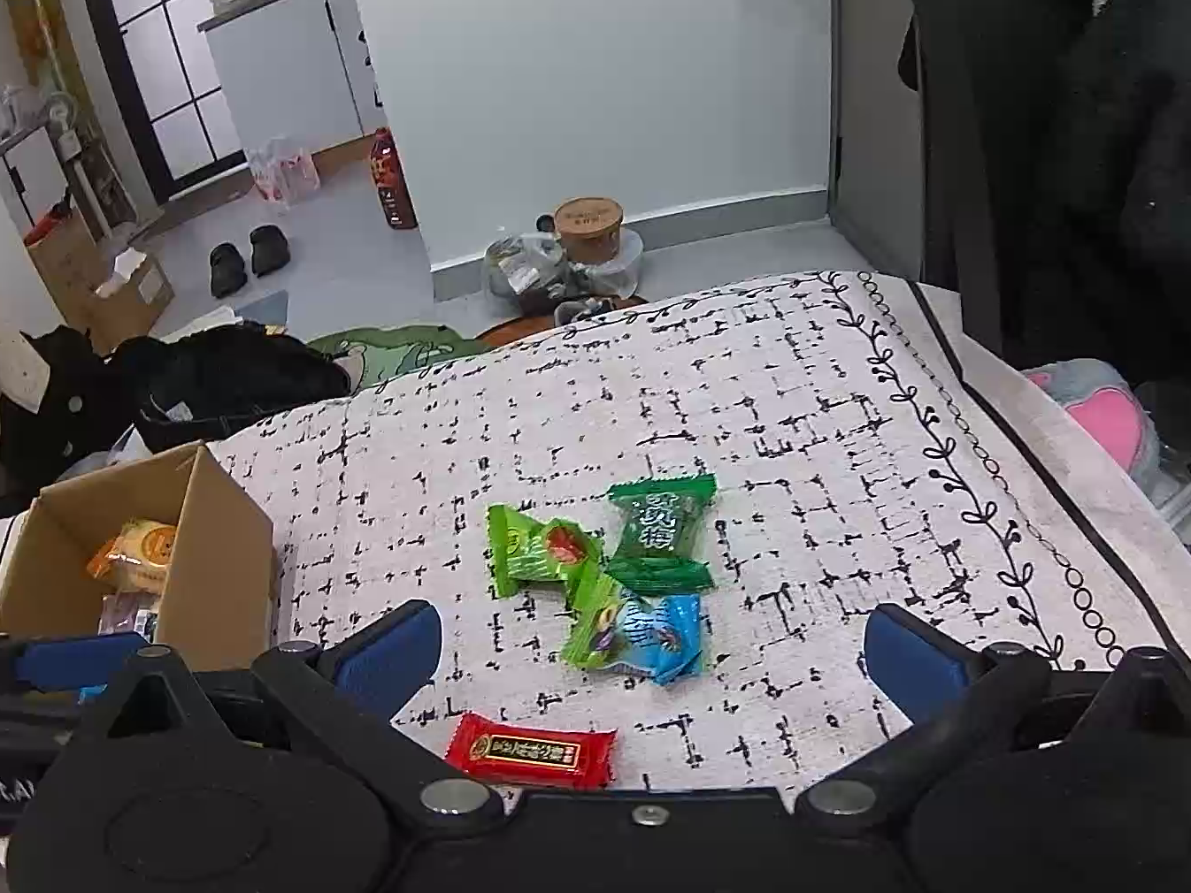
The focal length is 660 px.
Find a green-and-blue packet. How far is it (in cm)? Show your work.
Pixel: (637, 635)
Opposite edges: (577, 617), (700, 645)
Size in the image = √((700 − 577)² + (645 − 617)²) = 126 px
Physical size ≈ 5.5 cm
Distance = focal length × physical size / size in the image = 660 × 5.5 / 126 = 28.8 cm
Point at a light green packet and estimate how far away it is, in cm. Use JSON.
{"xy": [535, 551], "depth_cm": 29.8}
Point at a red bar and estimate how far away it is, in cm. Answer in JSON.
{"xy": [531, 750], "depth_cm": 24.6}
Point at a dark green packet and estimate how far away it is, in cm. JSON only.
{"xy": [664, 533], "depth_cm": 29.4}
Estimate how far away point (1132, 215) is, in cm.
24.1
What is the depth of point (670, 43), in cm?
113.1
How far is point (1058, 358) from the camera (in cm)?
32.2
